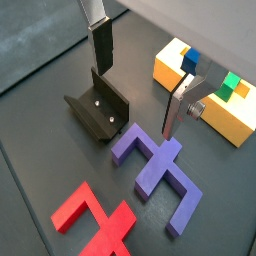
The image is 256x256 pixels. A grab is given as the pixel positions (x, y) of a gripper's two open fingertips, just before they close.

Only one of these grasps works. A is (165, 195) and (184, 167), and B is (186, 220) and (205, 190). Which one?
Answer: A

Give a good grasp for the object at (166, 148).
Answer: [[135, 160], [164, 203]]

